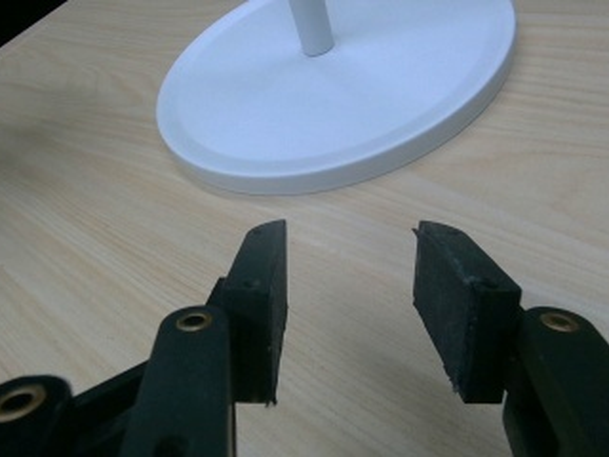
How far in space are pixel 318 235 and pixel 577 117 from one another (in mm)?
120

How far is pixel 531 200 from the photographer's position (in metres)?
0.153

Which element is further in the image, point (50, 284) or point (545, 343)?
point (50, 284)

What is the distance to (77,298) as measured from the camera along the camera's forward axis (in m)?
0.194

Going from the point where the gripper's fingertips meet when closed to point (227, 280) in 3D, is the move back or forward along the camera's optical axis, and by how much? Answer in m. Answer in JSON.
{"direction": "back", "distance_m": 0.036}

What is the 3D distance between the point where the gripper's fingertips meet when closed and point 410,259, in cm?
5.0

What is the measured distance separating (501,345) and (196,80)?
0.241m

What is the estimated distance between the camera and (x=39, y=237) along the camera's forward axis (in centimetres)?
23.0

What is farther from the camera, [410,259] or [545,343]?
[410,259]

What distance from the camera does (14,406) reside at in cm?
5.7

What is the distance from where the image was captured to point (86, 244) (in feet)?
0.703

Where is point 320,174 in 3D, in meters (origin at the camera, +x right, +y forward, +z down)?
(0.007, 0.180, -0.024)

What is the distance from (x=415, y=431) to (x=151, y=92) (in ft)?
0.890

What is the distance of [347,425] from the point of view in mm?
127

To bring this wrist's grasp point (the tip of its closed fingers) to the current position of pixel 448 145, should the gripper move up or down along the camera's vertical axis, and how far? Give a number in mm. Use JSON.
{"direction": "up", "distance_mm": 43}

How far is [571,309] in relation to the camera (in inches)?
4.96

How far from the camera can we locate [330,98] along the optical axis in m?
0.210

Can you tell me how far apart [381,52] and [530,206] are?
119 mm

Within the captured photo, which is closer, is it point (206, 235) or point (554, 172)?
point (554, 172)

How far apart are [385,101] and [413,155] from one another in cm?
3.4

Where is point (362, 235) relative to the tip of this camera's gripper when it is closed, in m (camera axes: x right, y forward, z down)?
(0.011, 0.055, -0.004)

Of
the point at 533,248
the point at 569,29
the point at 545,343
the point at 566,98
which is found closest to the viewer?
the point at 545,343

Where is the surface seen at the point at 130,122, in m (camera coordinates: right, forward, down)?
(-0.114, 0.275, -0.070)

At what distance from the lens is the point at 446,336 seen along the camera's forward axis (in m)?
0.082

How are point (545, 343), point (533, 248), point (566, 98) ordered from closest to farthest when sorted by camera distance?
1. point (545, 343)
2. point (533, 248)
3. point (566, 98)

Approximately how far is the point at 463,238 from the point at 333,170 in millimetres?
97

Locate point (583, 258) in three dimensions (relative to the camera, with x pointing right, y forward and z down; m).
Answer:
(0.093, 0.134, 0.010)
